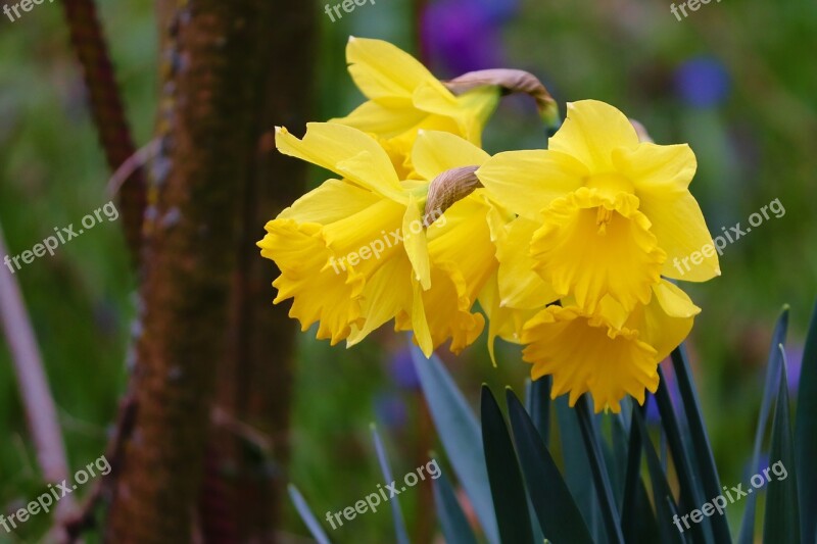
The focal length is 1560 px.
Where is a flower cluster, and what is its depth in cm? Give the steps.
Location: (495, 230)
Endpoints: (279, 148), (716, 275)
Size in the image = sqrt((716 - 279)**2 + (275 - 148)**2) = 455 px
Real size ~ 15.8 cm
Depth = focal length * real size / size in the image = 1560 * 15.8 / 455 = 54.2 cm
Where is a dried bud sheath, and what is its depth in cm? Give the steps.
Location: (511, 88)
Endpoints: (442, 82), (558, 106)
Size in the image = sqrt((558 - 442)**2 + (106 - 82)**2) = 118 px
Real size ~ 4.5 cm
Depth = focal length * real size / size in the image = 1560 * 4.5 / 118 = 59.5 cm
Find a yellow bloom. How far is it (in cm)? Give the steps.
Location: (604, 208)
Endpoints: (510, 151), (710, 278)
Size in the image = sqrt((710 - 510)**2 + (278 - 151)**2) = 237 px
Real size ~ 8.1 cm
Depth = focal length * real size / size in the image = 1560 * 8.1 / 237 = 53.3 cm
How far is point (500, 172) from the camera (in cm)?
52.2
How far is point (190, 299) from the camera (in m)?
0.77
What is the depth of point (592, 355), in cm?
53.7
